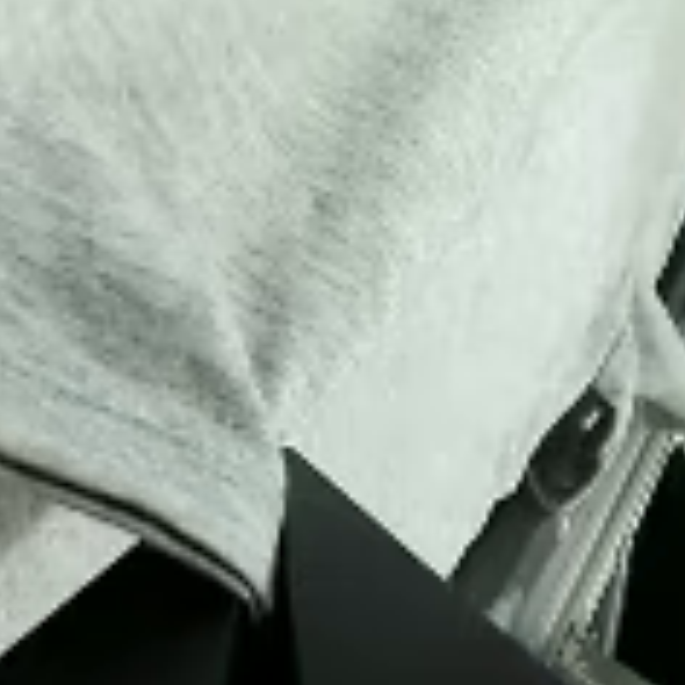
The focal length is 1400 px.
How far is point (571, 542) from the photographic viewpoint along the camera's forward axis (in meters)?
0.690

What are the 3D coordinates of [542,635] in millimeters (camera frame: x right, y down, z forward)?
(97, 142, 687)

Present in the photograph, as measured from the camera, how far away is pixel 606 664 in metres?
0.690

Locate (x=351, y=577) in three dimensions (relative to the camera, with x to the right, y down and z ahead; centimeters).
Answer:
(0.1, 2.1, 12.8)

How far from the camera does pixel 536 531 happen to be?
0.610 metres

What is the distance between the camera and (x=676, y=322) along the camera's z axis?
0.871 meters

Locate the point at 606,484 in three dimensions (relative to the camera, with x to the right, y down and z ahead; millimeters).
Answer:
(141, 76, 758)

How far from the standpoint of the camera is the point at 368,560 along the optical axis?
0.133 metres

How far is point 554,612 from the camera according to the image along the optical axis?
0.697 metres

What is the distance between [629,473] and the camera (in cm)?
80.0

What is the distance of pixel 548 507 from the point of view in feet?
2.016

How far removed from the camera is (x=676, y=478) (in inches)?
32.69
